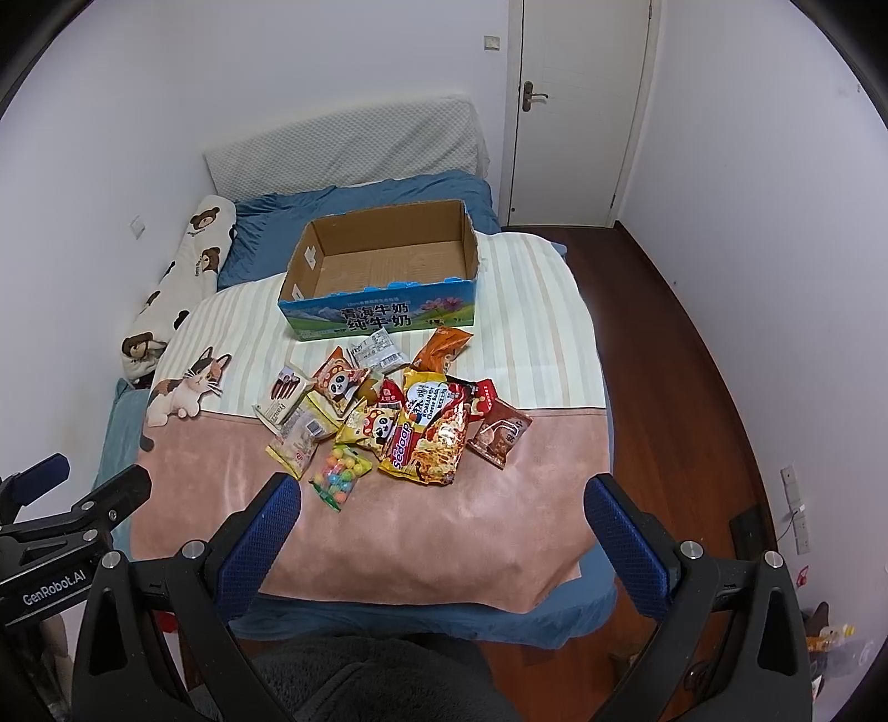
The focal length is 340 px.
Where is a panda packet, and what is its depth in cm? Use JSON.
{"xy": [368, 427], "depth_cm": 49.7}
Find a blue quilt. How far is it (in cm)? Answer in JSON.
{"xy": [270, 226], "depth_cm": 142.0}
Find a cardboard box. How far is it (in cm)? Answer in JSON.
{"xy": [393, 266], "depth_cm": 68.0}
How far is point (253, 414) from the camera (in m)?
0.530
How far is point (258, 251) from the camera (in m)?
1.323
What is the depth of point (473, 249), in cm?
56.8
